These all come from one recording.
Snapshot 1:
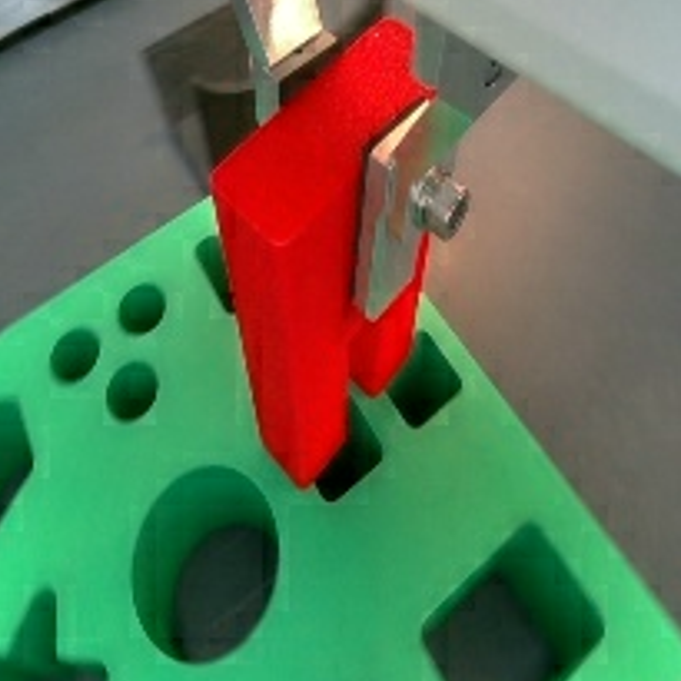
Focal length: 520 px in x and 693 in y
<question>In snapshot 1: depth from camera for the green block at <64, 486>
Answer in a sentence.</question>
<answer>I'd say 7.5 inches.</answer>
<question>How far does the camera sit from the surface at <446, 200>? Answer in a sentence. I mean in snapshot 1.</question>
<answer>The depth is 4.4 inches.</answer>
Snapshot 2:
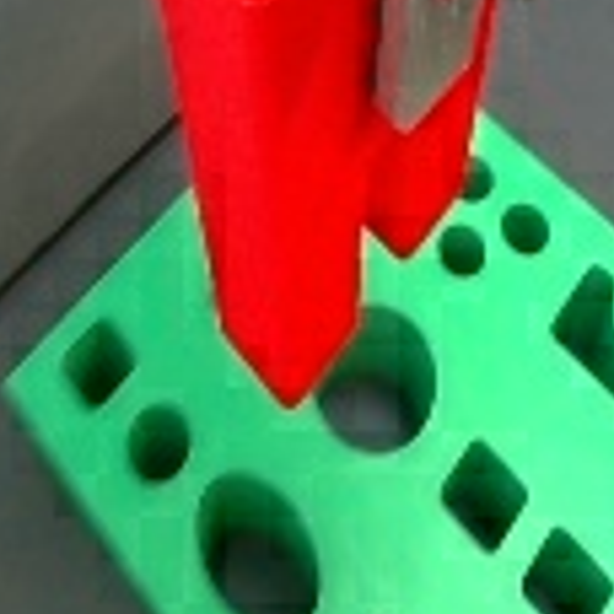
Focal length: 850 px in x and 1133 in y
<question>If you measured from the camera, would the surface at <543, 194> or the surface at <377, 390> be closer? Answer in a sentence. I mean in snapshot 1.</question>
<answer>It looks like the surface at <377, 390> is nearer.</answer>
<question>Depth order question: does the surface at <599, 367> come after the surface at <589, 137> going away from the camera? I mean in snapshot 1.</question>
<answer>nope</answer>
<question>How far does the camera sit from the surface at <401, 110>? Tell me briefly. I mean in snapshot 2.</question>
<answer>Roughly 5.4 inches.</answer>
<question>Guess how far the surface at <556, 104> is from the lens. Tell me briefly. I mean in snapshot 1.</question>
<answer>Close to 14.0 inches.</answer>
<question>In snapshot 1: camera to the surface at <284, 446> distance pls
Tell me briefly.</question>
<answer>6.9 inches.</answer>
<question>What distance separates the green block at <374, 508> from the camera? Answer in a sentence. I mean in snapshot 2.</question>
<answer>The green block at <374, 508> sits about 13.4 inches away.</answer>
